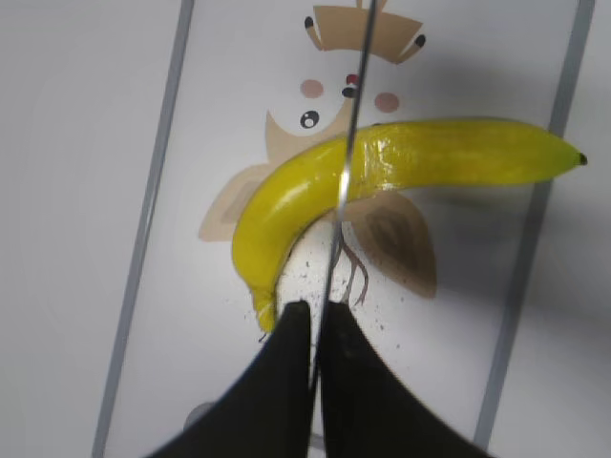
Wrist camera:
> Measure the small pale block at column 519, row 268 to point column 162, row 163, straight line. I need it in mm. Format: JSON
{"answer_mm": null}
> I'd like the distance from the camera to the banana at column 430, row 157. I need it in mm. Format: JSON
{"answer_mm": 233}
> Under 100 millimeters from the camera, point column 314, row 300? Format: JSON
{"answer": false}
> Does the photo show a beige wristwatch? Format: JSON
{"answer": false}
